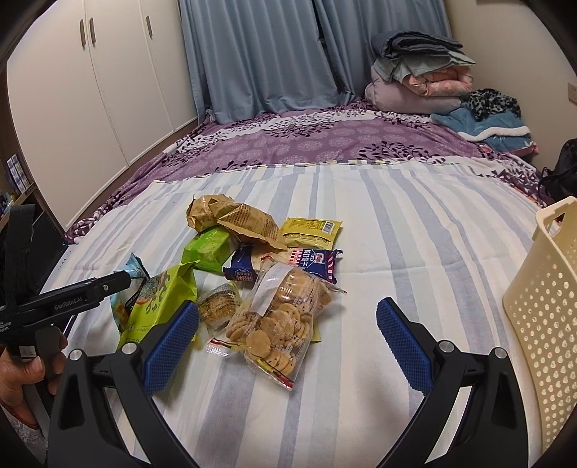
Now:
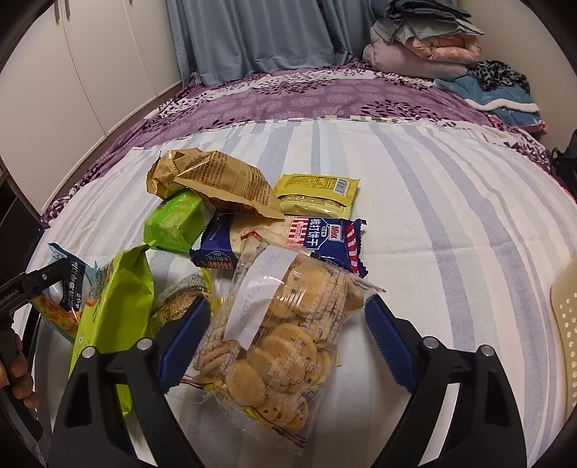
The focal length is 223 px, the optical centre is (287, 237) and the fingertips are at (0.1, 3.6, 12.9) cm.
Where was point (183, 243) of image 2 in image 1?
[215, 264]
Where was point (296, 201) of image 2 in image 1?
[296, 238]
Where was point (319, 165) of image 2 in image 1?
[315, 209]
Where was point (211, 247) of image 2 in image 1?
[238, 266]
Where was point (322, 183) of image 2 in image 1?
[315, 225]
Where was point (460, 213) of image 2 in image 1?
[419, 242]
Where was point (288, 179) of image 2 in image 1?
[291, 221]
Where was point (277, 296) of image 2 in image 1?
[280, 287]
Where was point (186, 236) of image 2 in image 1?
[218, 259]
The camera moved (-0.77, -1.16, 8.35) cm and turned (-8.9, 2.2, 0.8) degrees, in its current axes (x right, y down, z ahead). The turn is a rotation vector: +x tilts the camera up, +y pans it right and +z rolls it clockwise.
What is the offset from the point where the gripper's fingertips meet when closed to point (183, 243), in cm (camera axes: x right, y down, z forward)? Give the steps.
Same point in image 1: (215, 264)
Lens distortion: too large to triangulate
Depth by eye ≈ 17.5 cm
Right of the camera ≈ -9.0 cm
Down from the camera ≈ 0.6 cm
From the fingertips = (right, down, depth) − fingertips = (-9.0, 0.6, 17.5) − (0.1, 3.6, 12.9) = (-9.1, -3.0, 4.6) cm
Would closing now pinch that exact spot? no
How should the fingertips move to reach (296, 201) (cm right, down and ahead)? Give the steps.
Same point in image 1: (296, 238)
Lens distortion: small
Corrected for the turn = (296, 238) rotated by (8.9, -2.2, -0.8) degrees = (287, 203)
Shift in x = 287 − 296 = -9 px, too small to triangulate
Depth by eye ≈ 18.1 cm
Right of the camera = (x − centre x) × depth ÷ focal length = (296 − 287) × 18.1 ÷ 223 = 0.7 cm
Down from the camera = (y − centre y) × depth ÷ focal length = (201 − 237) × 18.1 ÷ 223 = -2.9 cm
From the fingertips = (right, down, depth) − fingertips = (0.7, -2.9, 18.1) − (0.1, 3.6, 12.9) = (0.6, -6.5, 5.2) cm
Would closing now pinch that exact spot? no
